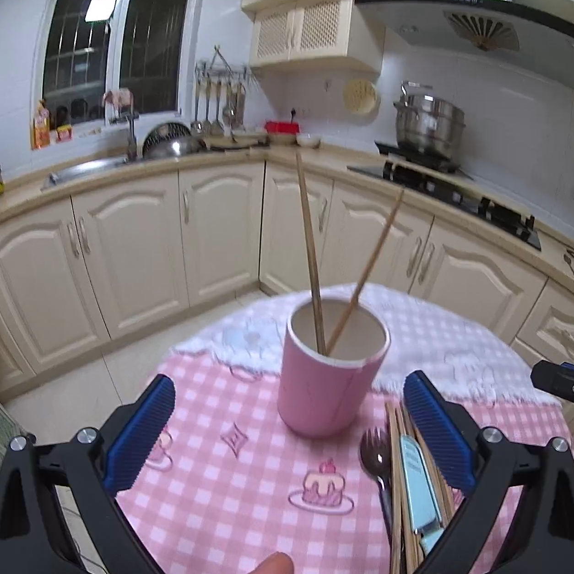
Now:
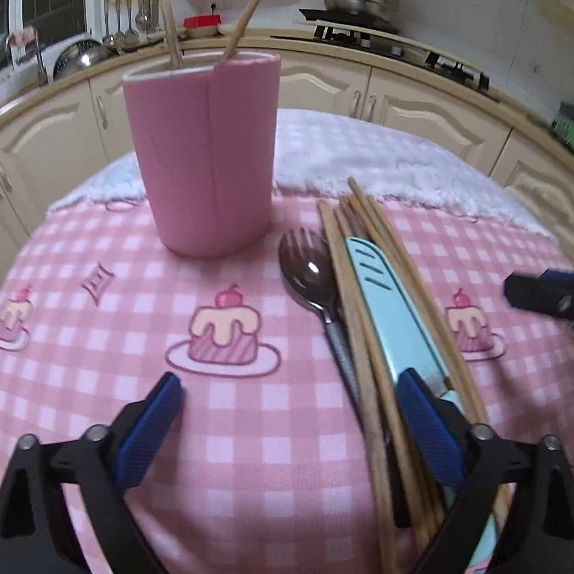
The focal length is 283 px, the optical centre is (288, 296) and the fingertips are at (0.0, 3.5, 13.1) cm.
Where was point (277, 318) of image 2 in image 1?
[354, 482]
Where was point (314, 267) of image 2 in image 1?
[380, 457]
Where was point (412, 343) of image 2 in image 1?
[425, 501]
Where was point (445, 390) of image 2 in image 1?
[438, 527]
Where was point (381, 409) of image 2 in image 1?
[402, 534]
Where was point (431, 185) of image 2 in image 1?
[466, 378]
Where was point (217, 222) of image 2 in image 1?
[330, 425]
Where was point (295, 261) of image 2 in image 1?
[368, 449]
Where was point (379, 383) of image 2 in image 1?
[404, 521]
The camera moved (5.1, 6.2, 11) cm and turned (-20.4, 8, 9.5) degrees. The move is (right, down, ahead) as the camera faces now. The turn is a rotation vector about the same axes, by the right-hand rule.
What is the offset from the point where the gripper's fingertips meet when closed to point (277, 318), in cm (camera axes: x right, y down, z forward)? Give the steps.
Match in image 1: (354, 482)
Lens distortion: too large to triangulate
Depth ≈ 14.4 cm
Right of the camera = (x − centre x) × depth / focal length = (277 − 288) × 14.4 / 283 = -0.6 cm
Down from the camera = (y − centre y) × depth / focal length = (318 − 296) × 14.4 / 283 = 1.1 cm
From the fingertips = (right, down, depth) − fingertips = (-0.6, 1.1, 14.4) − (0.0, 3.5, 13.1) = (-0.6, -2.4, 1.3) cm
Between the fingers? no
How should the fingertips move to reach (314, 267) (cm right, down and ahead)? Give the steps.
Match in image 1: (380, 457)
Lens distortion: too large to triangulate
Depth ≈ 15.5 cm
Right of the camera = (x − centre x) × depth / focal length = (314 − 288) × 15.5 / 283 = 1.4 cm
Down from the camera = (y − centre y) × depth / focal length = (267 − 296) × 15.5 / 283 = -1.6 cm
From the fingertips = (right, down, depth) − fingertips = (1.4, -1.6, 15.5) − (0.0, 3.5, 13.1) = (1.4, -5.1, 2.4) cm
Between the fingers? no
